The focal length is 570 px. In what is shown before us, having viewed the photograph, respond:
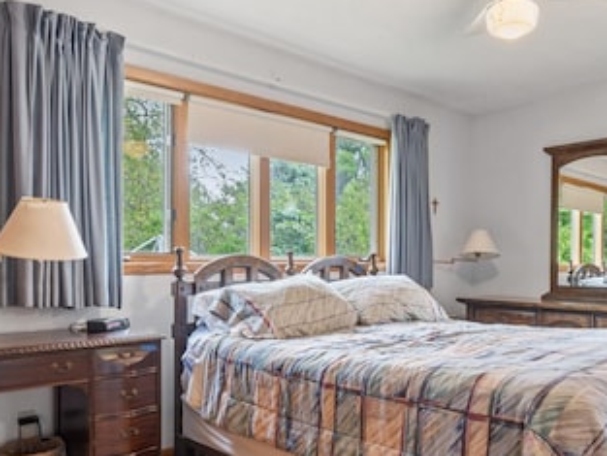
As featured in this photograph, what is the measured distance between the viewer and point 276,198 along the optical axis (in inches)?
158

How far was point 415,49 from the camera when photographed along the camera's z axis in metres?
3.83

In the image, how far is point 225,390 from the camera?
9.01 feet

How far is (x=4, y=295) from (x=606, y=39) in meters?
3.70

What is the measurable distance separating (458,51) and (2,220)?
2869 millimetres

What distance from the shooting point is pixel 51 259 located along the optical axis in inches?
99.7

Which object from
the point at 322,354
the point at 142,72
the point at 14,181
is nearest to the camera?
the point at 322,354

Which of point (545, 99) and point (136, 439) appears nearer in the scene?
point (136, 439)

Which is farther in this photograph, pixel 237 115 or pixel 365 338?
pixel 237 115

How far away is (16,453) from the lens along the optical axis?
9.02ft

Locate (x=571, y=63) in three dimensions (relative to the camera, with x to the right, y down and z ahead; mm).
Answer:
(1948, -1194, 3973)

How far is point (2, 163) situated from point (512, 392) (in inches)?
96.0

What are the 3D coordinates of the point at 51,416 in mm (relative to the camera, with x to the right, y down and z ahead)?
(-1219, 934, 2981)

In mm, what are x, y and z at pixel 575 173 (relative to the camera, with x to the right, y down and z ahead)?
(2289, -456, 4568)

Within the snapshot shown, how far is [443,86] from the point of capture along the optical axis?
15.1ft

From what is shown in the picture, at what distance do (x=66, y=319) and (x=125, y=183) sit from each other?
2.64ft

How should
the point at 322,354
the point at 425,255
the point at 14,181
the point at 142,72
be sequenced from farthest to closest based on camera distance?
1. the point at 425,255
2. the point at 142,72
3. the point at 14,181
4. the point at 322,354

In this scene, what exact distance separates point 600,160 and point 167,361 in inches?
141

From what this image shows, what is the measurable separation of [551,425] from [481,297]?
341 cm

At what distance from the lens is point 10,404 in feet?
9.44

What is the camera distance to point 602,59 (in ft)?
12.6

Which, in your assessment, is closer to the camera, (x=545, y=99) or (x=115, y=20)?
(x=115, y=20)

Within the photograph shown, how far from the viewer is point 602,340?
2.40 m
